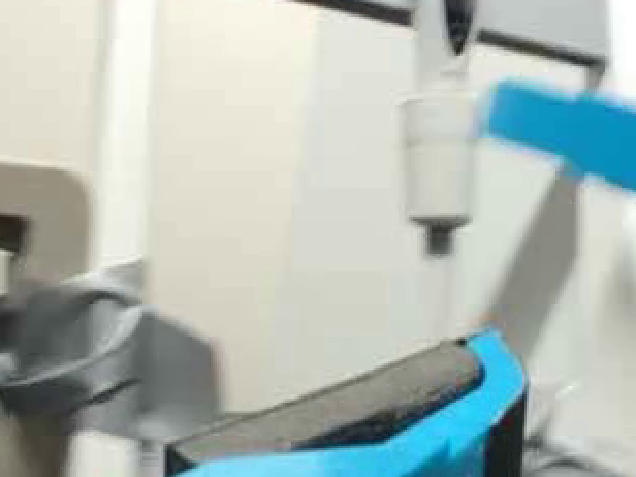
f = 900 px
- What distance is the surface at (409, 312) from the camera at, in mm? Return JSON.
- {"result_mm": 644}
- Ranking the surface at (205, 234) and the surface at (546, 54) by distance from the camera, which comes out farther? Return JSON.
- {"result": "surface at (205, 234)"}
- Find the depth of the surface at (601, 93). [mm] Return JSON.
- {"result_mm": 507}
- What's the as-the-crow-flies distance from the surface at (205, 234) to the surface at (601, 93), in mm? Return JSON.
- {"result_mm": 543}
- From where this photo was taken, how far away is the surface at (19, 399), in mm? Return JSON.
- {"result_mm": 347}
